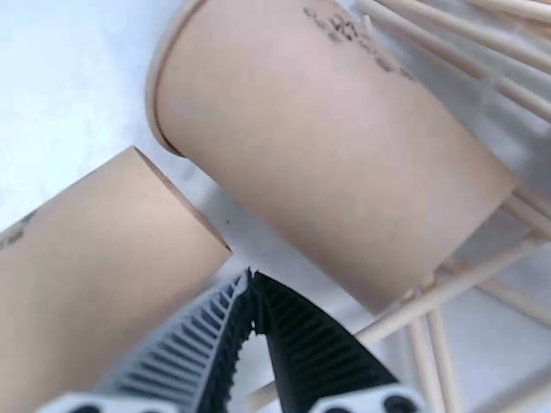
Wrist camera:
Q1. What is the true 3D distance from the spot at (382, 145) to the spot at (261, 396)? Use a full sentence.
A1. Taking depth into account, the spot at (382, 145) and the spot at (261, 396) are 9.6 cm apart.

Q2. What is the true 3D distance from the spot at (248, 347) to the spot at (513, 296)? Use a full sentence.
A2. Taking depth into account, the spot at (248, 347) and the spot at (513, 296) are 9.1 cm apart.

Q3. What is the true 3D distance from the spot at (411, 35) to the spot at (22, 267)? Use a full sentence.
A3. Taking depth into account, the spot at (411, 35) and the spot at (22, 267) are 15.3 cm apart.

Q4. Depth of the spot at (495, 91) from the viewer? Use a full sentence.
A4. The spot at (495, 91) lies at roughly 14.0 cm from the camera.

Q5. the spot at (248, 347) further than 8.1 cm from cam
(yes/no)
A5. yes

